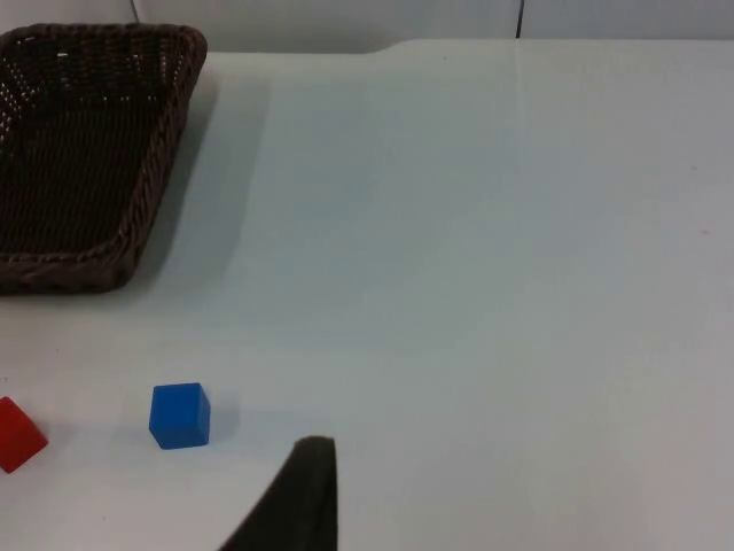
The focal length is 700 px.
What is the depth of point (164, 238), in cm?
55.3
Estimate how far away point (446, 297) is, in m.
0.50
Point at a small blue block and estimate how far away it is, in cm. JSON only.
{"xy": [179, 414], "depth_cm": 41.6}
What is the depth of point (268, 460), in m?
0.43
